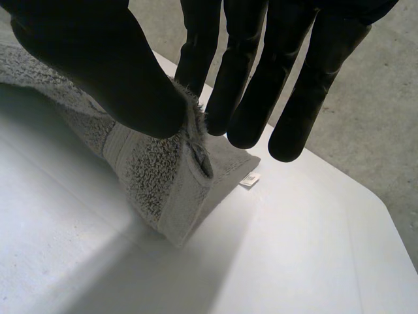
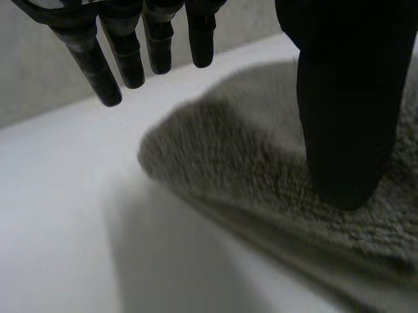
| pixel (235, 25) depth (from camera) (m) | 0.760 |
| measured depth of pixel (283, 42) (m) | 0.797 |
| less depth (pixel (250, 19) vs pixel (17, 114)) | pixel (17, 114) |
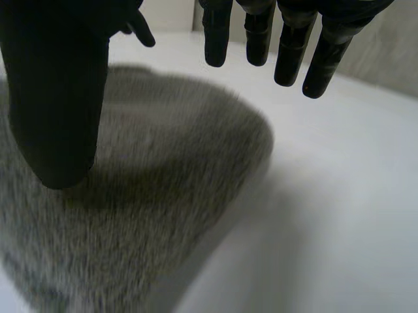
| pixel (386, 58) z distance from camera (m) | 0.551 |
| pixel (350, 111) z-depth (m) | 0.476 |
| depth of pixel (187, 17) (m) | 0.930 |
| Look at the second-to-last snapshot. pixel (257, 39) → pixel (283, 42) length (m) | 0.082 |
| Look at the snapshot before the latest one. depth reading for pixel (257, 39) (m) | 0.804 |
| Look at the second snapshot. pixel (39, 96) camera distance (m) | 0.594 |
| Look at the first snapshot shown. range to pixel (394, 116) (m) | 0.572 |
